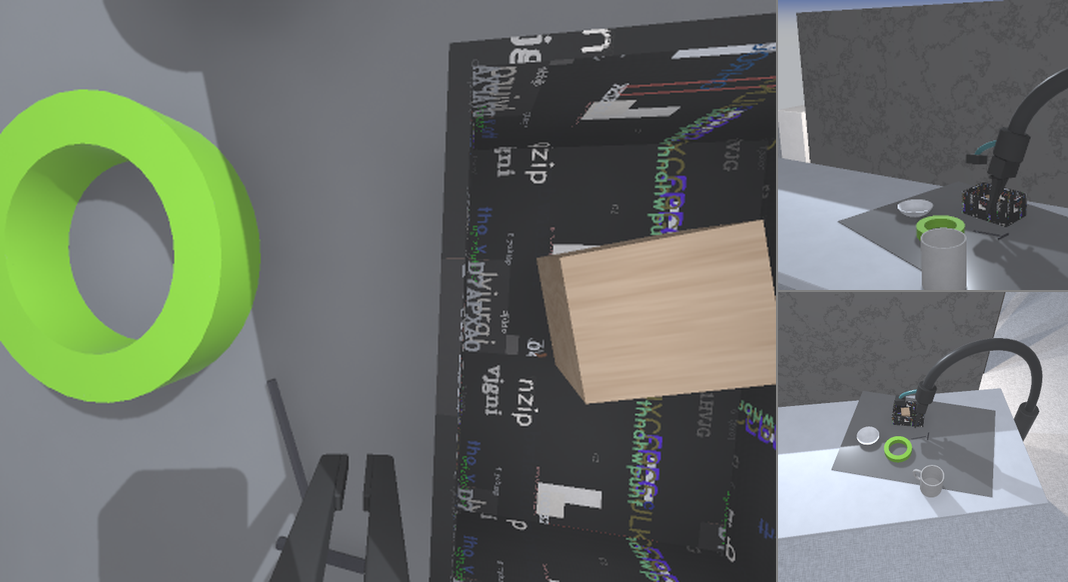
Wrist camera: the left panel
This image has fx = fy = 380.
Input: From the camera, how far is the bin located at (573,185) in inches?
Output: 4.8 in
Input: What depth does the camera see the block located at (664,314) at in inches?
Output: 3.5 in
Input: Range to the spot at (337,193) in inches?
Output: 5.6 in
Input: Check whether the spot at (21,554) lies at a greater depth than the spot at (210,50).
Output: yep
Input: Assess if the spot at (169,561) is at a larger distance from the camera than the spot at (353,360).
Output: yep
